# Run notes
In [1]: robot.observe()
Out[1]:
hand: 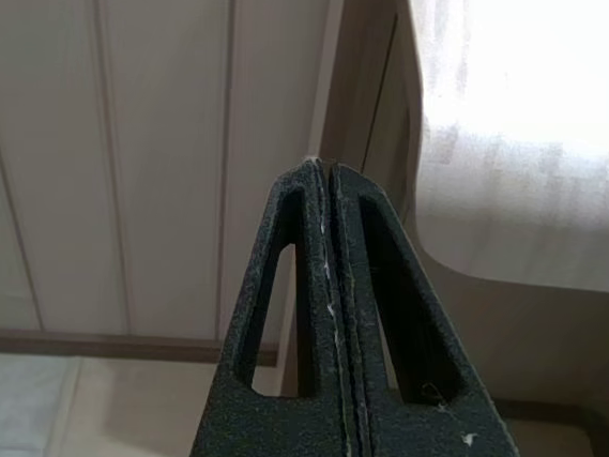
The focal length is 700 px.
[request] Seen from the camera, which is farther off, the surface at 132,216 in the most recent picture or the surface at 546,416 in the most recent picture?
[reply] The surface at 546,416 in the most recent picture.
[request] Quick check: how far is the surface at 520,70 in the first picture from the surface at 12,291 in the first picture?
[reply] Approx. 35.0 in.
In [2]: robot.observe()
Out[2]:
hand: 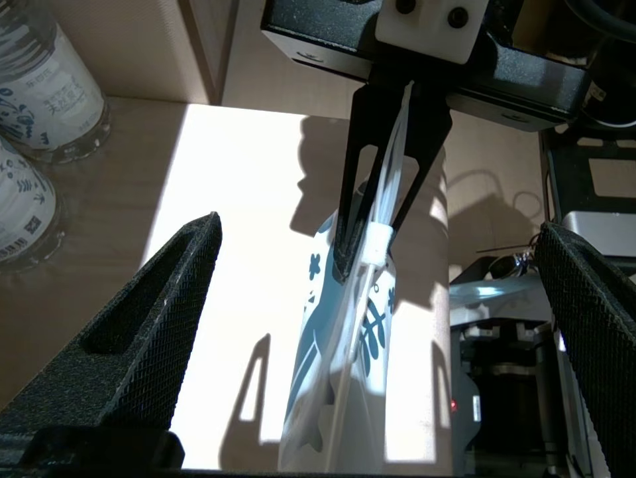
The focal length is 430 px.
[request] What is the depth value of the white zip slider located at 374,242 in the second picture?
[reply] Approx. 4.7 in.
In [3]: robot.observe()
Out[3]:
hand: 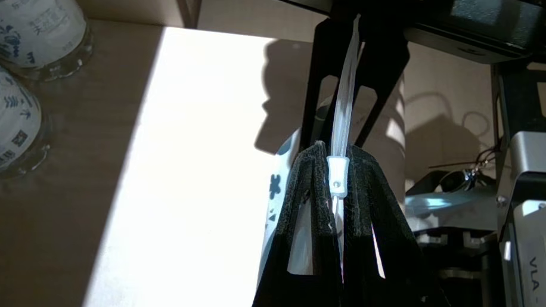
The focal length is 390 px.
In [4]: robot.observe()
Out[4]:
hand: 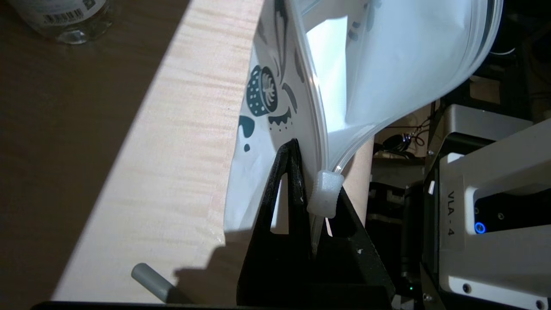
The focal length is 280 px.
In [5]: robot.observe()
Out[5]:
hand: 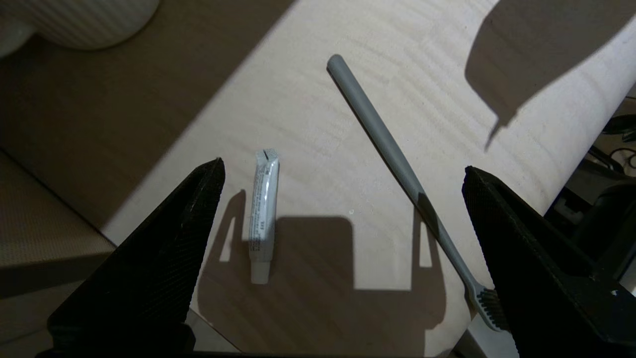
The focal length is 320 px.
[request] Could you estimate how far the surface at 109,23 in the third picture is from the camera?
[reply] Approx. 13.3 in.
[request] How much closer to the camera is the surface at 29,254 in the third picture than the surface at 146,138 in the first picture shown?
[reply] 20.4 in.
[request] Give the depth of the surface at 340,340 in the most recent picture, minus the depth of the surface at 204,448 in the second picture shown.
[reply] -2.4 in.
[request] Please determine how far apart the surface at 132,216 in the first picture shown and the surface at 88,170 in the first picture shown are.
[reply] Approx. 3.6 in.
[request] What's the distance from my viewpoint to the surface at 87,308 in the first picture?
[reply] Approx. 41.1 in.
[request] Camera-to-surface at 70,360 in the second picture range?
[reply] Approx. 2.9 in.
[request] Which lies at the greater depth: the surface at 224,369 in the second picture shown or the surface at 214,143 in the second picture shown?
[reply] The surface at 214,143 in the second picture shown.
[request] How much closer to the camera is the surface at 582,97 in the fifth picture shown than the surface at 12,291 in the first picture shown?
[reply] 32.1 in.
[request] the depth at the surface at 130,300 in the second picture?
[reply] Approx. 3.4 in.
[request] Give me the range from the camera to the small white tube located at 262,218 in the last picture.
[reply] Approx. 7.2 in.
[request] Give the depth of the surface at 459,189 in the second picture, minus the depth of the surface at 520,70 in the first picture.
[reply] 35.0 in.
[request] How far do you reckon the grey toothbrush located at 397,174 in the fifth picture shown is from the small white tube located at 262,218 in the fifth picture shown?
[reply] Approx. 3.2 in.
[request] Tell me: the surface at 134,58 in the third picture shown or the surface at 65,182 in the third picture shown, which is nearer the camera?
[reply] The surface at 65,182 in the third picture shown.
